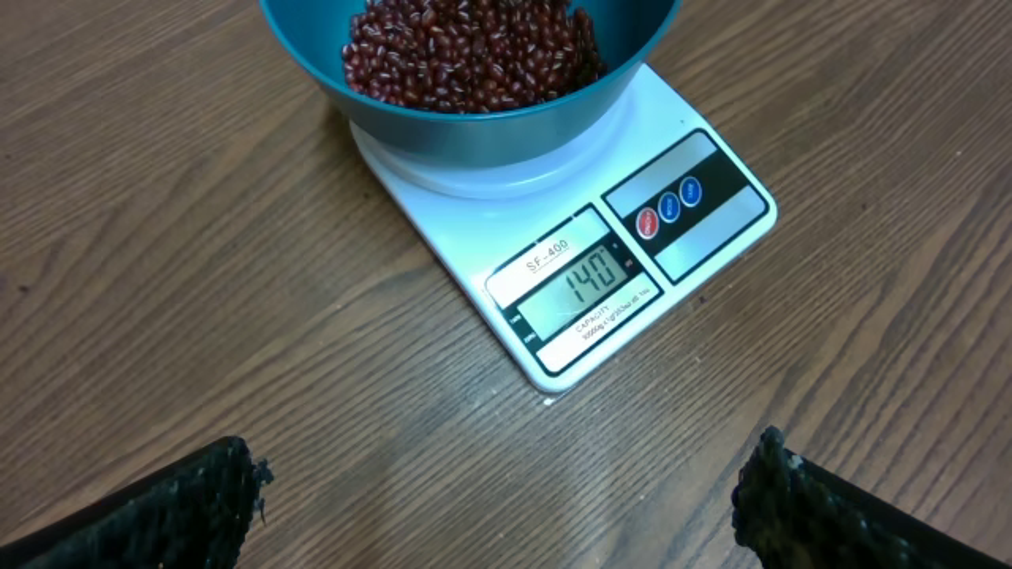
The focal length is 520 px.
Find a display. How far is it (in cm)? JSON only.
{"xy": [592, 277], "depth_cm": 24.0}
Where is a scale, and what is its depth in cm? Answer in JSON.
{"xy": [617, 218], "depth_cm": 24.7}
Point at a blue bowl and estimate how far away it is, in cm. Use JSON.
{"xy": [494, 139], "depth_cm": 18.8}
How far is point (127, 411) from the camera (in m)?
0.237
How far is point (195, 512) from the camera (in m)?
0.079
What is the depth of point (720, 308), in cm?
25.3
